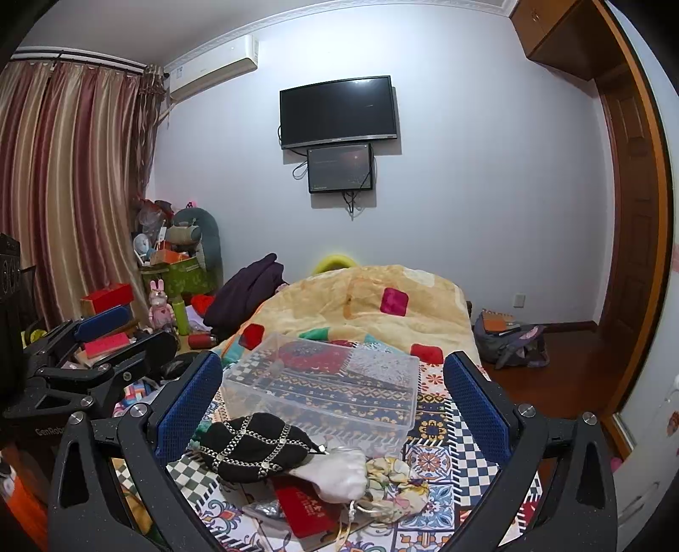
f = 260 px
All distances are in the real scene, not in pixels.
Find the distance between pixel 420,229 and pixel 276,482. No need to be exact. ~154 centimetres
Find the distance between pixel 449,165 and pixel 498,196. No need to be exact. ~37 centimetres
Find the distance between pixel 449,442 and pixel 498,381. No need to be exact. ~115 centimetres
Need depth of pixel 276,482 from the camera. No need to be exact. ~20 centimetres
what depth is pixel 498,381 at
No need to be exact. ~113 centimetres
Depth reading at pixel 420,229? No need to be exact. ~153 centimetres
How far is pixel 428,412 from me, looking through this camera? No need to be exact. ~35 centimetres
Judge whether pixel 498,196 lies more than 200 centimetres away from the camera. Write 1 for yes and 0 for no. 0
